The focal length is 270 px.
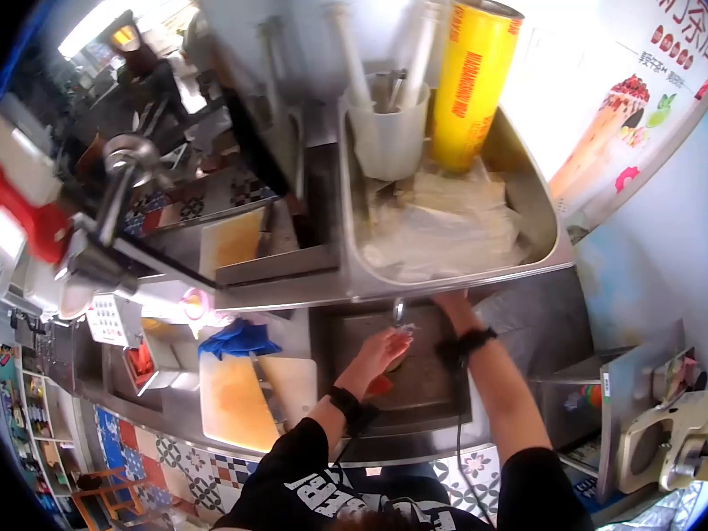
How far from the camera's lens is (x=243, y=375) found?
0.652 metres

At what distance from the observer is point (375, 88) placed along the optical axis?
324 mm

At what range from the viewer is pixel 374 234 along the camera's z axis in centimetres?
37.3

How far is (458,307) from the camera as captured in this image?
0.443 metres

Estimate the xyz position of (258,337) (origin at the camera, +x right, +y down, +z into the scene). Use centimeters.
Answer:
(-27.5, 20.6, 72.7)

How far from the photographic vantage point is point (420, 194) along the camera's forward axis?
1.272 ft

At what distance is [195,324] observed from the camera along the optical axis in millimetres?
652

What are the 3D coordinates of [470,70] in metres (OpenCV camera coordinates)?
(0.127, -0.218, 0.226)

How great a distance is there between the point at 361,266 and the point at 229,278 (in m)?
0.247

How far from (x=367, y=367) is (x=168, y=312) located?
23.15 inches

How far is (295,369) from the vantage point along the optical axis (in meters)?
0.670

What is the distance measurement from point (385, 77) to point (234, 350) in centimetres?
75.3

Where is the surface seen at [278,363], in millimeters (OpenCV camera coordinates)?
(-206, 263, 680)

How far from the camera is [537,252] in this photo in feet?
0.974

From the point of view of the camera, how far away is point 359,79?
298mm
